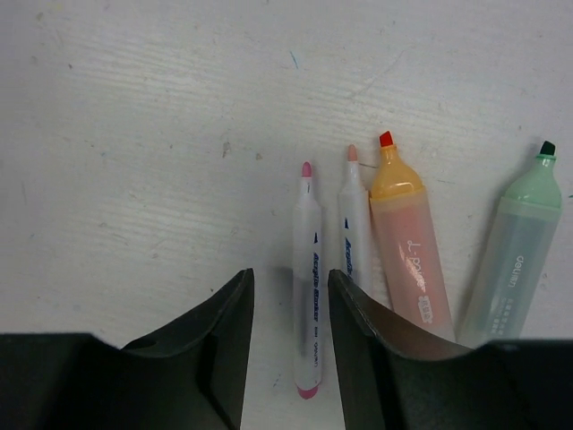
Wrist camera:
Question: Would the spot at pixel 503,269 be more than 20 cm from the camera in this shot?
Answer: no

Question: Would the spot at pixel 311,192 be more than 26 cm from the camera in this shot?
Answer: no

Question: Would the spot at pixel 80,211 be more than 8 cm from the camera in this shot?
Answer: yes

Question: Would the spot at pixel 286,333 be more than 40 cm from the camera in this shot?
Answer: no

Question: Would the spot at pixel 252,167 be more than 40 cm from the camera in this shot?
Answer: no

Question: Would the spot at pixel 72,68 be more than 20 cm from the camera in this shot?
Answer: no

